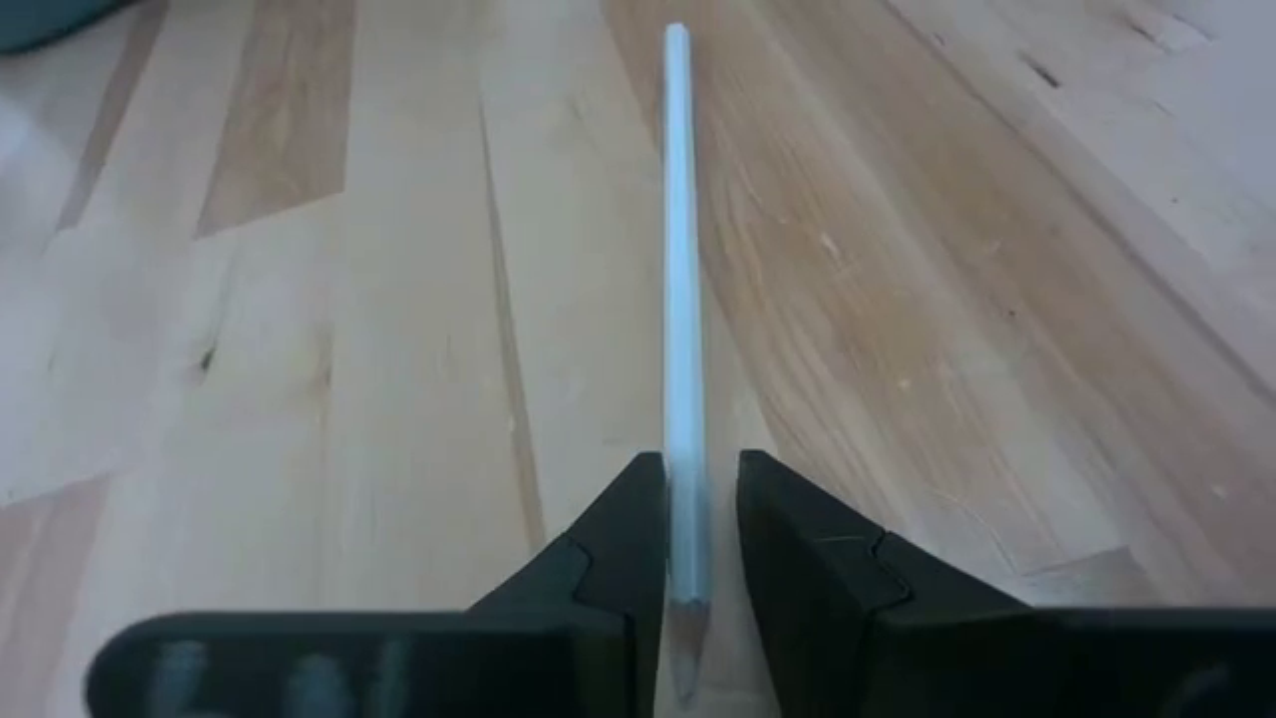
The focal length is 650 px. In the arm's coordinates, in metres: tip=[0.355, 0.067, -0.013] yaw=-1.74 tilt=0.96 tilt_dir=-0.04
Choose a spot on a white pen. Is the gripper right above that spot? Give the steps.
White pen: pixel (684, 367)
Where the gripper would land: (704, 483)
Offset right in the image ≈ -0.003 m
Offset up in the image ≈ 0.025 m
Image right, in the arm's axes = (cos(yaw), sin(yaw)) = (cos(-1.74), sin(-1.74)) = (-0.168, -0.986)
Image up, in the arm's axes = (-sin(yaw), cos(yaw)) = (0.986, -0.168)
Move = offset right × image right + offset up × image up = -0.003 × (-0.168, -0.986) + 0.025 × (0.986, -0.168) = (0.025, -0.001) m
Target = tip + move = (0.355, 0.067) + (0.025, -0.001) = (0.380, 0.066) m
Distance to move = √(0.025² + (-0.001)²) = 0.025 m
Lined up (within 0.02 m)? 0.025 ≥ 0.02, so no
